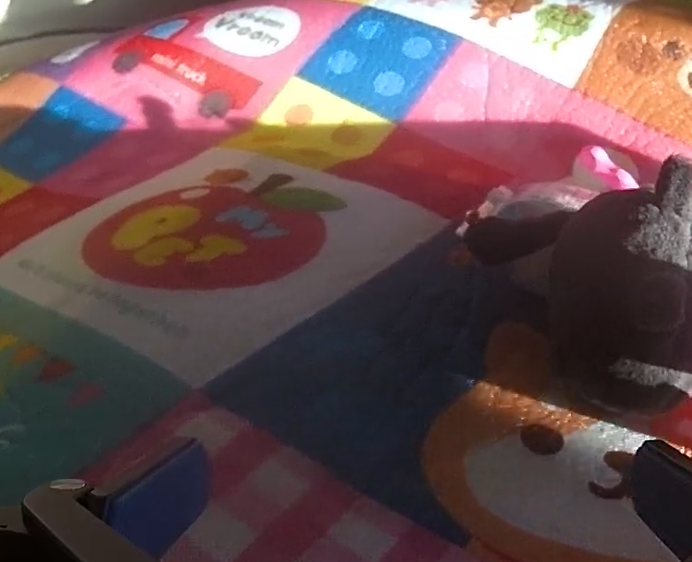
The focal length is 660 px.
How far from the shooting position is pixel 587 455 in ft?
0.738

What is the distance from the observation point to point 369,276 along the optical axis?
0.317 meters

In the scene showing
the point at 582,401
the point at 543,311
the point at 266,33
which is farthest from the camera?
the point at 266,33

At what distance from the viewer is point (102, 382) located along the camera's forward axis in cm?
23.3

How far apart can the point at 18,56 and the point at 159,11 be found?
0.273 meters

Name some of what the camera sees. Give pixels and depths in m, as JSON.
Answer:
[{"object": "plush", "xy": [637, 293], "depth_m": 0.209}]

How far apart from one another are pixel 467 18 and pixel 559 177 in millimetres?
168

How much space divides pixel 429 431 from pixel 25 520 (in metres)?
0.163

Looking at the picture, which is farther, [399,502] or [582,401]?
[582,401]

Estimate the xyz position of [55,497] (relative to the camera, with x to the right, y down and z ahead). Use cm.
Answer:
(-4.6, 3.3, 9.3)

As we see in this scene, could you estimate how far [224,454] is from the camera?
206mm

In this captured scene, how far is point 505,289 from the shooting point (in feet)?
1.048

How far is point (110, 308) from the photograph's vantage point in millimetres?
278

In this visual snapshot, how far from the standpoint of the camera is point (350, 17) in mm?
527

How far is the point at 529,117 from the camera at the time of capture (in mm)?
475

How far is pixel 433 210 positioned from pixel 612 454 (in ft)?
0.658

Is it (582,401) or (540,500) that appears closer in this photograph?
(540,500)

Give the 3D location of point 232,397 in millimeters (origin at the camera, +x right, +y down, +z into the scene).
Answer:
(-41, 41, 232)
